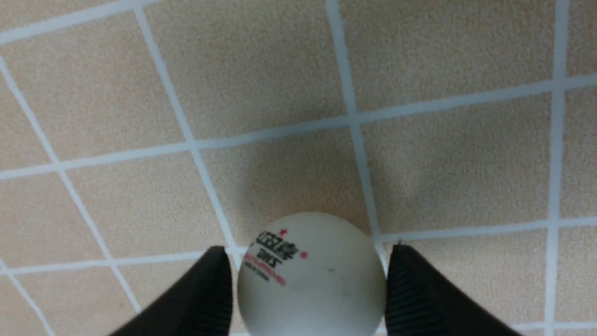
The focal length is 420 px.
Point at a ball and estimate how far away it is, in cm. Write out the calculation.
Position in the image: (311, 276)
Endpoints: (239, 274), (384, 274)
Size in pixels = 384 - 239 = 145 px
Physical size ≈ 3.5 cm
Depth = focal length * physical size / size in pixels = 420 * 3.5 / 145 = 10.1 cm
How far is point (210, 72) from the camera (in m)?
0.10
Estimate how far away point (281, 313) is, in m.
0.09
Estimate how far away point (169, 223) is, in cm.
12.9
